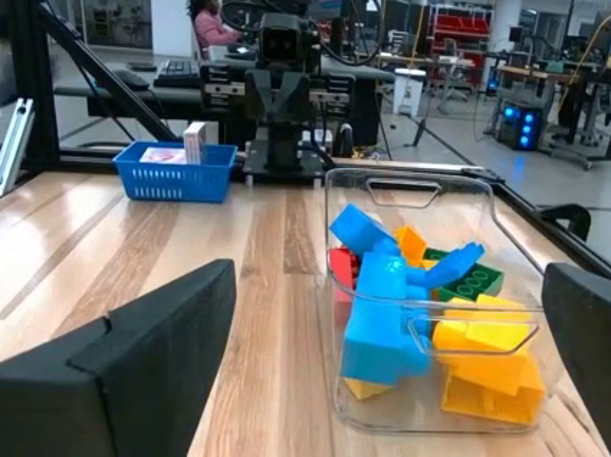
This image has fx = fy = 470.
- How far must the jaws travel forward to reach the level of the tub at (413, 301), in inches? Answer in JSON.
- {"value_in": 7.6}
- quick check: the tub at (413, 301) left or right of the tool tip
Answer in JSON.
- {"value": "right"}
